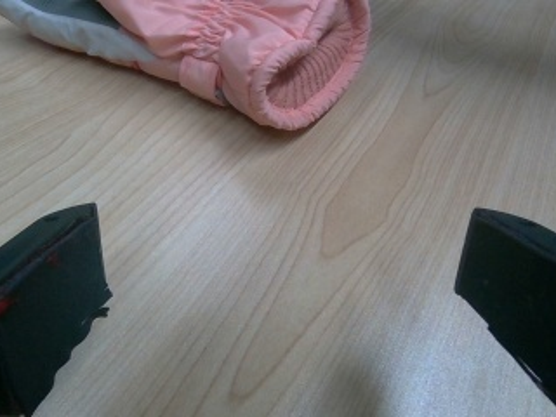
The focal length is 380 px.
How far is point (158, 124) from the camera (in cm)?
18.6
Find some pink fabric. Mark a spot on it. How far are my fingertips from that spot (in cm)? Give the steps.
Where the fingertips would meet: pixel (277, 233), depth ≈ 11.4 cm
Pink fabric: pixel (271, 52), depth ≈ 15.0 cm
Ahead = object depth − fingertip depth = 15.0 − 11.4 = 3.6 cm
Right of the fingertips ≈ 0.1 cm
Down from the fingertips ≈ -7.0 cm
Total distance = √(ahead² + right² + down²) = √(3.6² + 0.1² + (-7.0)²) = 7.9 cm
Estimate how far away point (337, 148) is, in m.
0.179
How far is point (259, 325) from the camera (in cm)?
12.3
